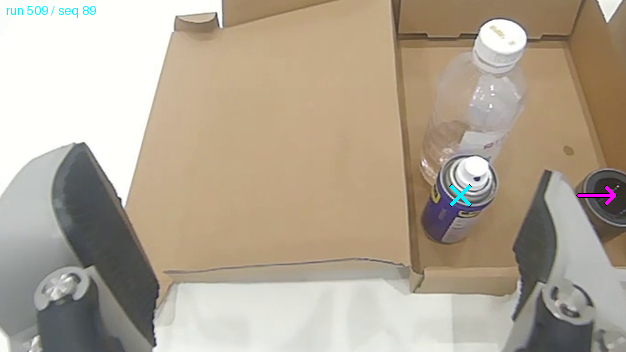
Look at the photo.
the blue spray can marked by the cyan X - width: 1.5 inches
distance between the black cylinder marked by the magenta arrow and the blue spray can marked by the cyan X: 5.7 inches
